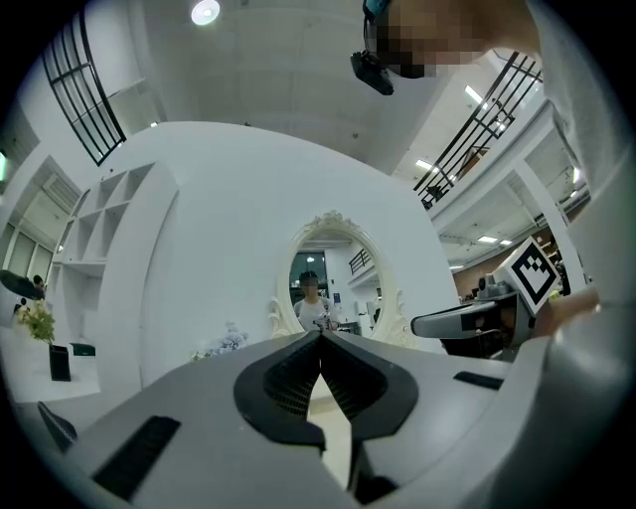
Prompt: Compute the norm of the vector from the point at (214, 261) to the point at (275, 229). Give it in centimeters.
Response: Roughly 34.0 cm

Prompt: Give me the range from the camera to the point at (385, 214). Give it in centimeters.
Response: Roughly 95.8 cm

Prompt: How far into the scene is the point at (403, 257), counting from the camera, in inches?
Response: Roughly 33.0 in

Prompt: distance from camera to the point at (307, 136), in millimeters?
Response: Roughly 3031 mm

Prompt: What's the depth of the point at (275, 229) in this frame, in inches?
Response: Roughly 29.2 in

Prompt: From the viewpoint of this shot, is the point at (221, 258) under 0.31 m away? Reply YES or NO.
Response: NO

